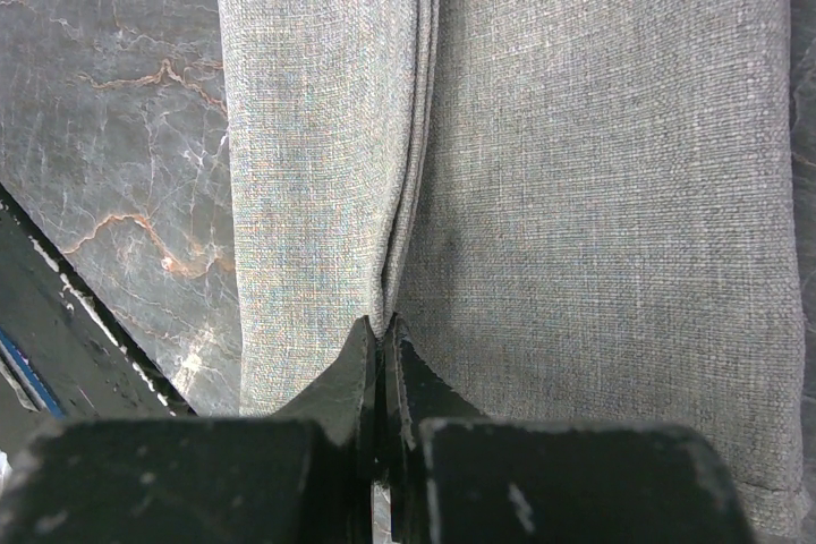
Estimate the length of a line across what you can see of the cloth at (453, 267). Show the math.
Physical span ≈ 15.5 cm
Edges: (238, 267), (796, 267)
Span in pixels = 796 - 238 = 558 px
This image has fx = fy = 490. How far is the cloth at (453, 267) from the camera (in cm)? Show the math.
Depth = focal length · physical span / span in pixels = 490 · 15.5 / 558 = 13.6 cm
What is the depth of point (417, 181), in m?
0.143
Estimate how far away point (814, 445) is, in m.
0.116
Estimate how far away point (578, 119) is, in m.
0.128
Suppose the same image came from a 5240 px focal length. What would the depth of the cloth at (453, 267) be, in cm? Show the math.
Depth = focal length · physical span / span in pixels = 5240 · 15.5 / 558 = 145.6 cm
